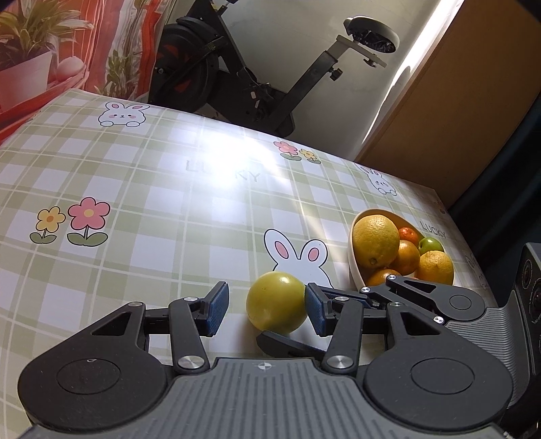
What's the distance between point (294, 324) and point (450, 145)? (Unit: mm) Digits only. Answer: 645
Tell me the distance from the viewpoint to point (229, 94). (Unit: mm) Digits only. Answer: 955
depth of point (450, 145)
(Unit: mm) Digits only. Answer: 505
